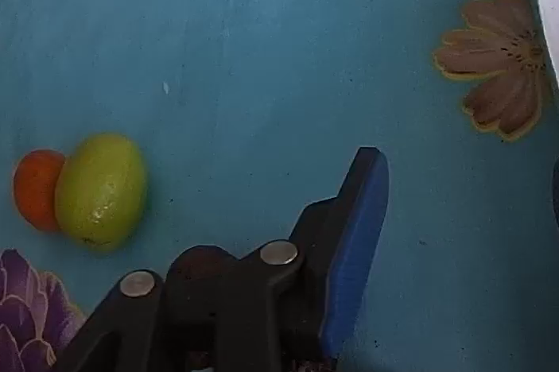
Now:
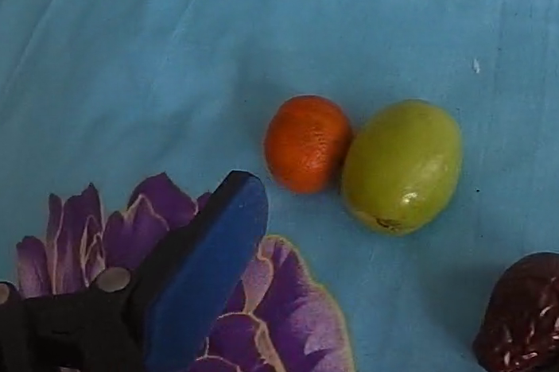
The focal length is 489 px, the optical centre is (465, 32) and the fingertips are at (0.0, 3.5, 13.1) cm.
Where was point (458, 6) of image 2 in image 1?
[152, 38]
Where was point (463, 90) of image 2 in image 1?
[156, 112]
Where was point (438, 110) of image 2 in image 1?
[114, 137]
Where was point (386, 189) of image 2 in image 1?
[75, 213]
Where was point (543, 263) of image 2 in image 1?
[184, 254]
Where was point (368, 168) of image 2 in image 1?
[62, 198]
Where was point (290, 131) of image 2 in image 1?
[21, 183]
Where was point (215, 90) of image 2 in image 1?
[2, 166]
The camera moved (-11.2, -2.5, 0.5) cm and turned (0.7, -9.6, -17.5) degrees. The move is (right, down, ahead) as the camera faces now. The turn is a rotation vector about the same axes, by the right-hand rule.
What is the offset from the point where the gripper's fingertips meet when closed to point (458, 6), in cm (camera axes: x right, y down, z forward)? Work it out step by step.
Same point in image 1: (152, 38)
Lens distortion: too large to triangulate
Estimated depth ≈ 22.9 cm
Right of the camera = (x - centre x) · depth / focal length = (458 - 465) · 22.9 / 489 = -0.3 cm
Down from the camera = (y - centre y) · depth / focal length = (6 - 32) · 22.9 / 489 = -1.2 cm
From the fingertips = (right, down, depth) - fingertips = (-0.3, -1.2, 22.9) - (0.0, 3.5, 13.1) = (-0.3, -4.7, 9.8) cm
Would closing now pinch that exact spot? no
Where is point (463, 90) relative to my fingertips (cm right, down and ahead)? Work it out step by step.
Same point in image 1: (156, 112)
Lens distortion: too large to triangulate
Estimated depth ≈ 20.4 cm
Right of the camera = (x - centre x) · depth / focal length = (463 - 465) · 20.4 / 489 = -0.1 cm
Down from the camera = (y - centre y) · depth / focal length = (90 - 32) · 20.4 / 489 = 2.4 cm
From the fingertips = (right, down, depth) - fingertips = (-0.1, 2.4, 20.4) - (0.0, 3.5, 13.1) = (-0.1, -1.1, 7.3) cm
Would closing now pinch that exact spot? no
